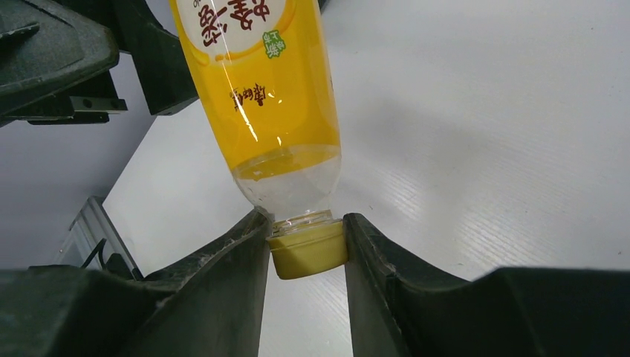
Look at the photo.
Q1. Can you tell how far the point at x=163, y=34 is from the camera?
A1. 0.217 m

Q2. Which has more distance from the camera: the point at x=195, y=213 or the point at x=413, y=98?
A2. the point at x=195, y=213

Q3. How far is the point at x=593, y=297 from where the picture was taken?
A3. 0.032 m

